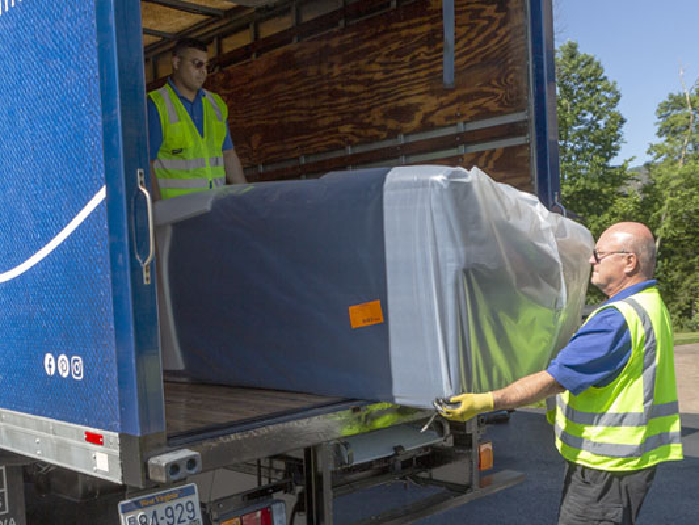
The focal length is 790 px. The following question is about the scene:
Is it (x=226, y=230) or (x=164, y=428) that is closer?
(x=164, y=428)

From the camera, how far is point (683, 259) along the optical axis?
34.1m

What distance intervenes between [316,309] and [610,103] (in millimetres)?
37521

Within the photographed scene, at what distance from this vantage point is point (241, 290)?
9.78 ft

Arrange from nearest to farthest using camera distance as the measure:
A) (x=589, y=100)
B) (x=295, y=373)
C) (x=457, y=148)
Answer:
(x=295, y=373)
(x=457, y=148)
(x=589, y=100)

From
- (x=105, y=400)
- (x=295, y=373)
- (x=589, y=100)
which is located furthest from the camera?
(x=589, y=100)

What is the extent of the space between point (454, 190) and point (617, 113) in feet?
123

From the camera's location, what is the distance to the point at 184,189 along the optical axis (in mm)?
3786

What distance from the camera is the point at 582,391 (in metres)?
2.64

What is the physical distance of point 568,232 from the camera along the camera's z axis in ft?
10.7

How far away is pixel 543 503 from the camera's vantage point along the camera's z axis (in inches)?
211

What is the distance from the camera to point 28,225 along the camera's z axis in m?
2.17

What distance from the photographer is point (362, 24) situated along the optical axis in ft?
15.5

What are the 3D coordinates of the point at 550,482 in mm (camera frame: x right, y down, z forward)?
(1487, 1628, 5831)

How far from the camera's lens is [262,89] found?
5461 millimetres

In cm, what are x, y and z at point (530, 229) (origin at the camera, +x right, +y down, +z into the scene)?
(66, -12, 288)

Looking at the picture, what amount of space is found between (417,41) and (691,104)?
36.0 metres

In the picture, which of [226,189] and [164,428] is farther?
[226,189]

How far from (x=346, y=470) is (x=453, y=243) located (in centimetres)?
89

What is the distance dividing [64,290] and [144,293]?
0.97ft

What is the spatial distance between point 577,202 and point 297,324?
116ft

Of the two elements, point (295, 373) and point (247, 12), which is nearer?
point (295, 373)

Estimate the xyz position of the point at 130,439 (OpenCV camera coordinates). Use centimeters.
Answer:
(-53, 42, 190)
